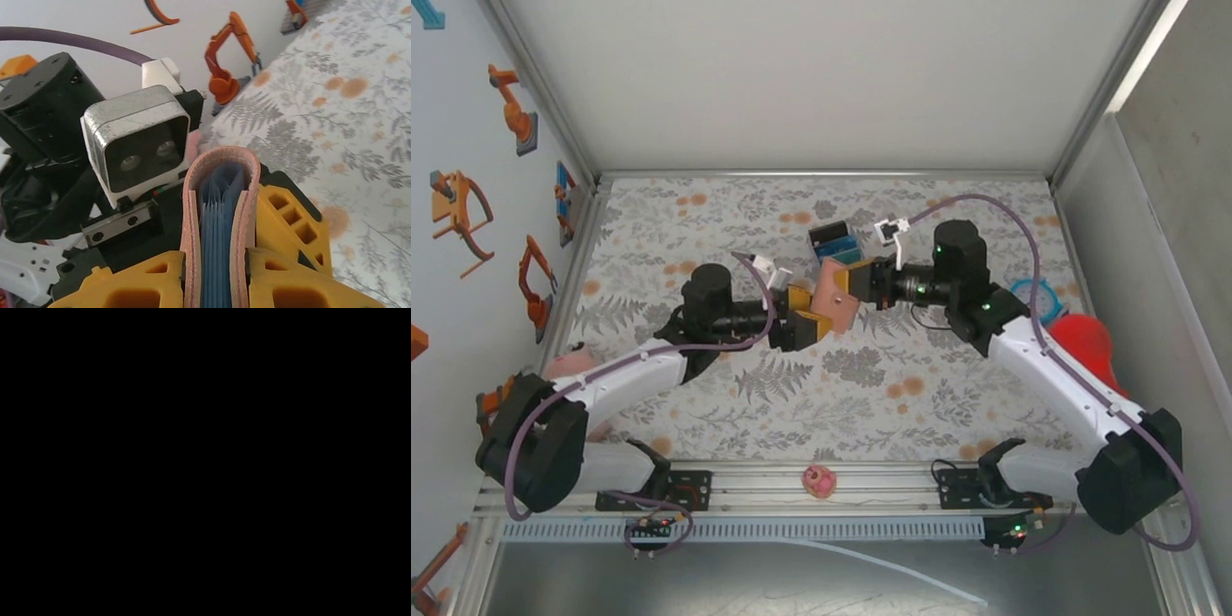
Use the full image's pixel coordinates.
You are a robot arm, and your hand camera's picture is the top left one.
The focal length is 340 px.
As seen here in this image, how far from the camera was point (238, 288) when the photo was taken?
70 millimetres

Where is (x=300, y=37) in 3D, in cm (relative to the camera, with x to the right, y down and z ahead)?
(19.5, -23.9, 68.9)

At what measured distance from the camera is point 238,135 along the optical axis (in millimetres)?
636

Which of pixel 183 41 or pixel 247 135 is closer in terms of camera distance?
pixel 247 135

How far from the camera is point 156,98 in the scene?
14.2 cm

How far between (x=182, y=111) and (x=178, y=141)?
1.7 cm

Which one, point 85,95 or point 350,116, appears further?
point 350,116

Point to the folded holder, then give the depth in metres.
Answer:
(191, 232), 0.079 metres

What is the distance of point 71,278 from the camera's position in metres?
0.155

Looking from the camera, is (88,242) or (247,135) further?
(247,135)

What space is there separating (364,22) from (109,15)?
1.514ft

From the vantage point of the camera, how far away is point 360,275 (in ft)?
1.163

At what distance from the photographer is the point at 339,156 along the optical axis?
18.01 inches

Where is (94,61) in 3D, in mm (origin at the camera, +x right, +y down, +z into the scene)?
(-213, -178, 659)

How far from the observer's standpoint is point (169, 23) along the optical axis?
0.684 metres

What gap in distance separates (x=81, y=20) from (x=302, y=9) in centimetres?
48.2

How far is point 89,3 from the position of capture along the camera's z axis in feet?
2.031

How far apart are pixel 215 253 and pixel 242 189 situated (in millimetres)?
20
